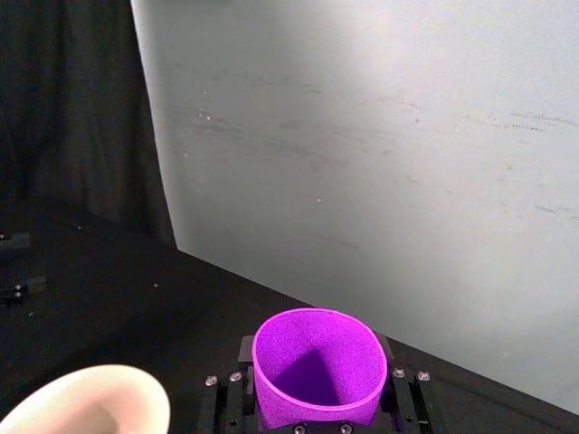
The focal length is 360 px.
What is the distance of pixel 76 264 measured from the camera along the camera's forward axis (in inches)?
23.74

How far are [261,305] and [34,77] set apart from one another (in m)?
0.71

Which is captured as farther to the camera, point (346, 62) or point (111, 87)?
point (111, 87)

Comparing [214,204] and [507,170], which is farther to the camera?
[214,204]

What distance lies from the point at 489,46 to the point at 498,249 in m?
0.35

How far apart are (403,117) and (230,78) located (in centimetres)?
40.0

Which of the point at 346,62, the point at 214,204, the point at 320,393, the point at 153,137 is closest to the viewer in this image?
the point at 320,393

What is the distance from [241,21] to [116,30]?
0.30 meters

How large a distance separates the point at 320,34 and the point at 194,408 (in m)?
0.65

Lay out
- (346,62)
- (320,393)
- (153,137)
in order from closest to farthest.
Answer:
(320,393)
(346,62)
(153,137)

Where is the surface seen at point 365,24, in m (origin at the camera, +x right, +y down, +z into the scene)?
(0.136, -0.345, 0.633)

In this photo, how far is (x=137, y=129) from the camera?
88.5 centimetres

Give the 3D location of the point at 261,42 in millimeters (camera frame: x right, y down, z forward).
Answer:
(-56, -366, 742)

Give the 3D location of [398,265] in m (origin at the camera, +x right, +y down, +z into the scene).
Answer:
(0.238, 0.104, 0.774)

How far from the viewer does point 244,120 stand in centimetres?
83.4

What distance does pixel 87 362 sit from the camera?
44.5cm

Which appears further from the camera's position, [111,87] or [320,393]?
[111,87]

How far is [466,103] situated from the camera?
60.0 cm

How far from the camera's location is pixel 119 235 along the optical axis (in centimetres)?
69.0

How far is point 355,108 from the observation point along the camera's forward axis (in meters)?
0.70

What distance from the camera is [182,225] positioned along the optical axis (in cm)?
108.9

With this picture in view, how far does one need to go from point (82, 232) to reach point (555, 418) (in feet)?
2.58

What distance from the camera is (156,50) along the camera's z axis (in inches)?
35.03
